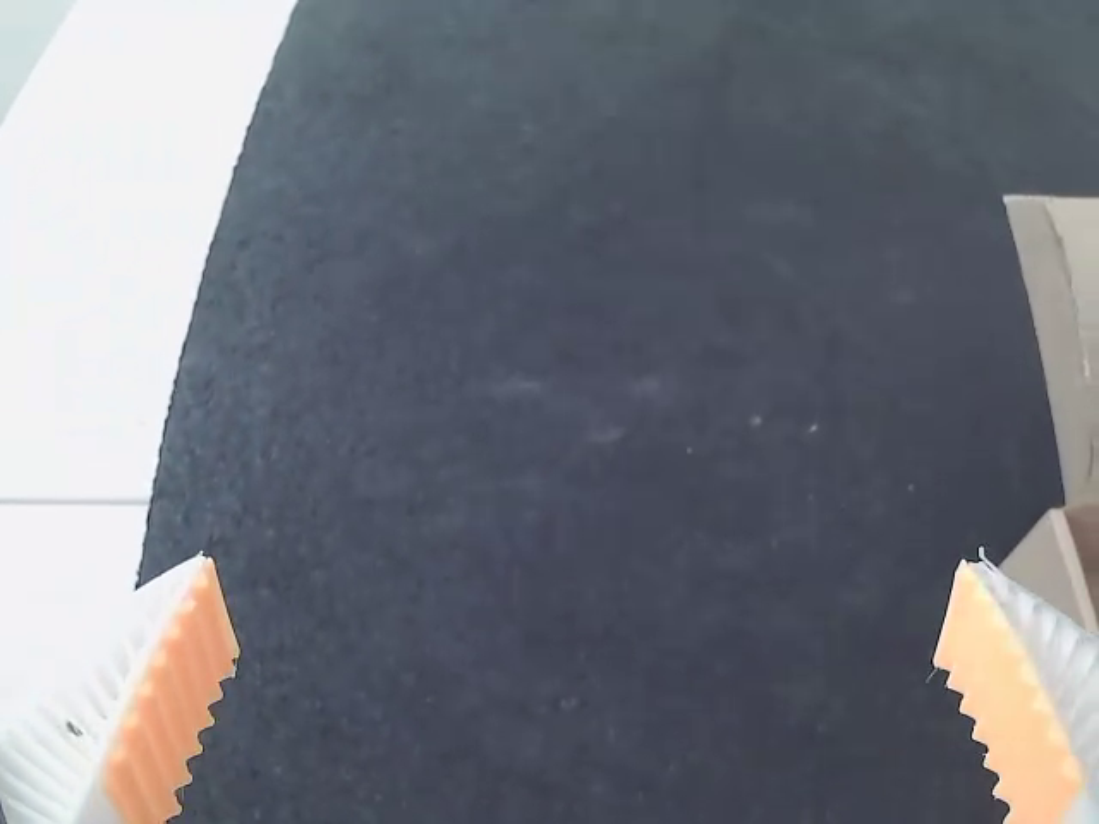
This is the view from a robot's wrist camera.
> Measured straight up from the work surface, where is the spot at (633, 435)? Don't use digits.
zero millimetres
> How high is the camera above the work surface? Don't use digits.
three hundred seventy-one millimetres
